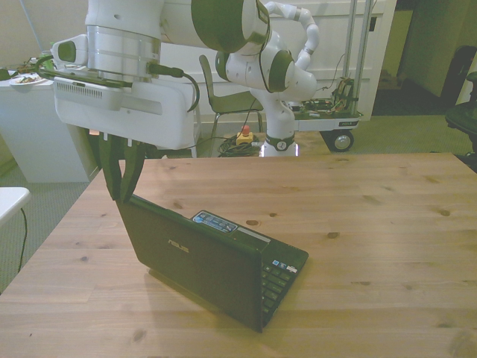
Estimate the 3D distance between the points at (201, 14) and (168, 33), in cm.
6.6
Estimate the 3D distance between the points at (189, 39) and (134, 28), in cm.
9.0
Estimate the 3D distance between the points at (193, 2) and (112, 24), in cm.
10.3
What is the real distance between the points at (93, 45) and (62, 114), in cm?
12.6
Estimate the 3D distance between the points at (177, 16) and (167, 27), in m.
0.026
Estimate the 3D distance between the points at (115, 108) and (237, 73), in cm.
45.8
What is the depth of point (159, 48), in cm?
36.6
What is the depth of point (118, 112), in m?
0.372
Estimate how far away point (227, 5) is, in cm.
34.8
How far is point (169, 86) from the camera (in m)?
0.340
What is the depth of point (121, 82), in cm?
35.1
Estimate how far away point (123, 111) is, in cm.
36.9
